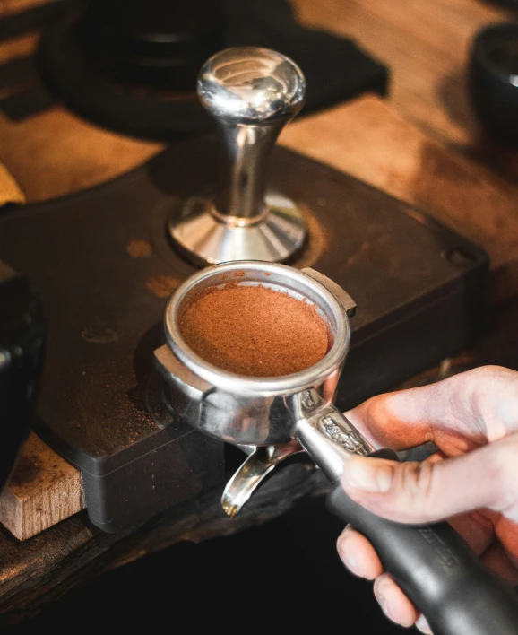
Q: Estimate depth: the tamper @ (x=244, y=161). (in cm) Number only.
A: 49.9
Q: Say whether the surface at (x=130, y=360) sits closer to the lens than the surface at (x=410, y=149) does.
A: Yes.
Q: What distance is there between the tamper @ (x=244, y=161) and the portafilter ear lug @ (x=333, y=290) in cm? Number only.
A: 8.0
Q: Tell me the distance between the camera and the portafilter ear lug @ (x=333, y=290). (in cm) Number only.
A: 45.0
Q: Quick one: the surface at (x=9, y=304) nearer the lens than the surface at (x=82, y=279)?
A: Yes.
